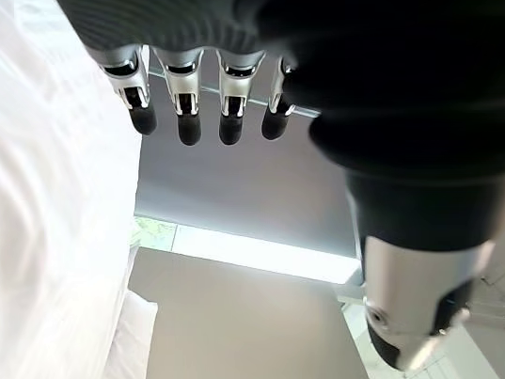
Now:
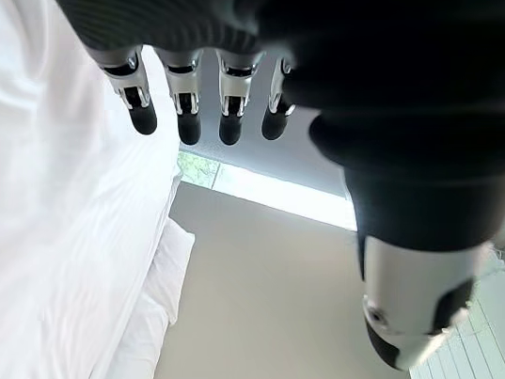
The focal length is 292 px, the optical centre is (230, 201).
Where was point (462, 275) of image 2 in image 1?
on the gripper
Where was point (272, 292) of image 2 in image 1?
[240, 353]
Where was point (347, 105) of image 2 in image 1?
on the gripper
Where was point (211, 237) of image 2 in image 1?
[174, 304]
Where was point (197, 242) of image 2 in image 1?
[160, 311]
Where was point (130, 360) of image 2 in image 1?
out of view
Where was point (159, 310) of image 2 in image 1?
out of view
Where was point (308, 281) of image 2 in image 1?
[275, 335]
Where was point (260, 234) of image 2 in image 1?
[223, 292]
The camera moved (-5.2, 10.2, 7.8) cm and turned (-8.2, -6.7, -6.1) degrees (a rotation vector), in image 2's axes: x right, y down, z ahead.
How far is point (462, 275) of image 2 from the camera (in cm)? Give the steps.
Same point in image 1: it moves with the camera, so can't triangulate
Depth ≈ 7.9 cm
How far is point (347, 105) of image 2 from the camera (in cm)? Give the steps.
Same point in image 1: it moves with the camera, so can't triangulate
Depth ≈ 6.3 cm
